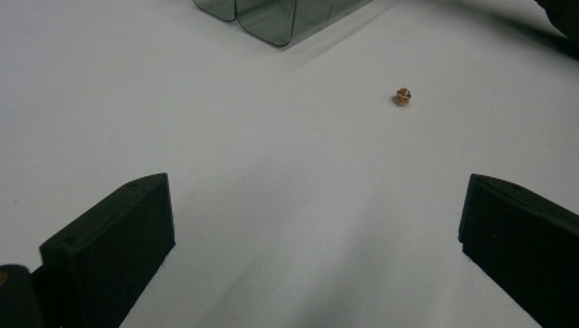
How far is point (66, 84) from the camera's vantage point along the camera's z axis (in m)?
0.197

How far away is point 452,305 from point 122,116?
8.21 inches

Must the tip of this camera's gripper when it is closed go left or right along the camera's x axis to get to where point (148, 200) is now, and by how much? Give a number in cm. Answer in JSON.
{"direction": "left", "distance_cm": 4.6}

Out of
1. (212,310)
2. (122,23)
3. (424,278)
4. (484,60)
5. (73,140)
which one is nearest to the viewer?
(212,310)

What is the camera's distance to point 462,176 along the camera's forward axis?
0.615ft

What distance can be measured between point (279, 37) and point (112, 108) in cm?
14.7

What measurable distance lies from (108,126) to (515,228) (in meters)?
0.199

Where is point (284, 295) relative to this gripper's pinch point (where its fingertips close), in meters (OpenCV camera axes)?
(-0.012, 0.050, 0.016)

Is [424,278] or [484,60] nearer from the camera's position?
[424,278]

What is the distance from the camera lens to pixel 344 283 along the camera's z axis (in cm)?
13.6

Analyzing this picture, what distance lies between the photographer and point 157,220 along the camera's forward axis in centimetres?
7.8

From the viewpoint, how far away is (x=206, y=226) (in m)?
0.145

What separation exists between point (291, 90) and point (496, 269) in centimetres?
17.4

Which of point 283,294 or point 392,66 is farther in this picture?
point 392,66

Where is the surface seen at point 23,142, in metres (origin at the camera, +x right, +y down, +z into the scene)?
(-0.147, -0.012, 0.163)

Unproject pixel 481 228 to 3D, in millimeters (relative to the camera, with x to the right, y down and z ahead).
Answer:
(53, 18, 81)

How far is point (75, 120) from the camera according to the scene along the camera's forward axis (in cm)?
17.8

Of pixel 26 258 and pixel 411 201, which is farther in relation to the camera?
pixel 411 201

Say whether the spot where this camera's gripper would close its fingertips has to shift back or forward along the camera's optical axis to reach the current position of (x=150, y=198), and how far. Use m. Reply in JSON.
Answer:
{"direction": "back", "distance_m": 0.038}

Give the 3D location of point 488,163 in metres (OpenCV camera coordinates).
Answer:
(0.134, -0.001, 0.199)

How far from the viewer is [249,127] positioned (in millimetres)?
192

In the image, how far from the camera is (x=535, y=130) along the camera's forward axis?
22.9cm

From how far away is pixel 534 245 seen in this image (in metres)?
0.067

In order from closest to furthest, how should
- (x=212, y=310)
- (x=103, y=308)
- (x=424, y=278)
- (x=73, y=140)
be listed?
1. (x=103, y=308)
2. (x=212, y=310)
3. (x=424, y=278)
4. (x=73, y=140)

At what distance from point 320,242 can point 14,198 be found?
0.149 meters

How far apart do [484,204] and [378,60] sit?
21.3cm

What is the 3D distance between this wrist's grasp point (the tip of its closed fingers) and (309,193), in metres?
0.052
